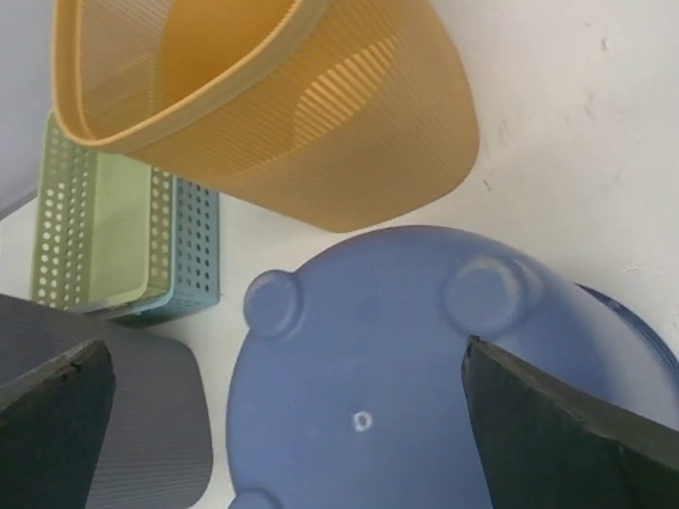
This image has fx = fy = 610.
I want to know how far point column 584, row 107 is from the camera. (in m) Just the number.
0.536

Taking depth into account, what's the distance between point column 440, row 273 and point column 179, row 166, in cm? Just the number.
23.1

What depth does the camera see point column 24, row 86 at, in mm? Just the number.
761

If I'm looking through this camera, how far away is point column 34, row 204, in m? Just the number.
0.962

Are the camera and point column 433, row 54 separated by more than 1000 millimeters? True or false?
false

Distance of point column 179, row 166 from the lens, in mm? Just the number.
422

